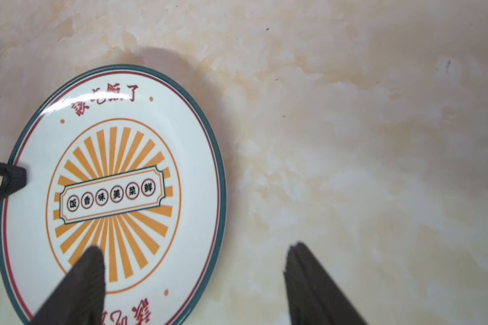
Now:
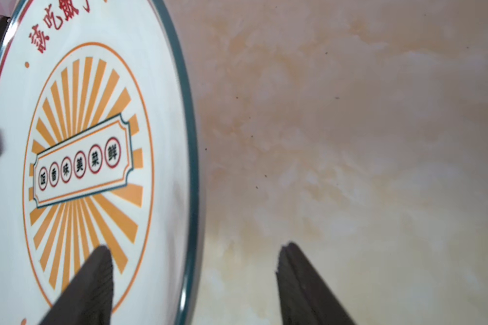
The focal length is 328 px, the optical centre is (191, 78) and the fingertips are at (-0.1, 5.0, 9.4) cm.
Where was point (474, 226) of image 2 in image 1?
[378, 215]
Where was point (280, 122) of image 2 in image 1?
[237, 134]
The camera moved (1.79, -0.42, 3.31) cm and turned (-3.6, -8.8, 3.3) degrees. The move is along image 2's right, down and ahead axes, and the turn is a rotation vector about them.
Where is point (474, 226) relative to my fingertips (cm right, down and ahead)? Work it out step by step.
Match in image 1: (378, 215)
Lens distortion: small, but non-square pixels can throw off triangulation
Depth ≈ 13.9 cm
Right of the camera ≈ 12.1 cm
Down from the camera ≈ 5.9 cm
From the fingertips = (right, down, depth) − fingertips = (12.1, 5.9, 13.9) − (-0.1, 5.0, 9.4) = (12.2, 0.9, 4.5) cm
Would the fingertips close on that exact spot? no
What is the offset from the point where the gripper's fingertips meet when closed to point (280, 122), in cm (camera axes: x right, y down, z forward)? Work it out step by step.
Match in image 1: (237, 134)
Lens distortion: small
Without the rotation = (237, 134) rotated by (3.6, 8.8, -3.3) degrees = (292, 110)
Parallax in x = 292 − 280 = 12 px
Pixels from centre = 292 − 191 = 101 px
Depth = (focal length × move right − pixels from centre × move ahead) / parallax = (328 × 1.79 − 101 × 3.31) / 12 = (587.12 − 334.31) / 12 = 252.81 / 12 = 21.1 cm
Right of the camera = (x − centre x) × depth / focal length = (280 − 191) × 21.1 / 328 = 5.7 cm
Down from the camera = (y − centre y) × depth / focal length = (122 − 78) × 21.1 / 328 = 2.8 cm
From the fingertips = (right, down, depth) − fingertips = (5.7, 2.8, 21.1) − (-0.1, 5.0, 9.4) = (5.8, -2.2, 11.7) cm
Would the fingertips close on that exact spot? no
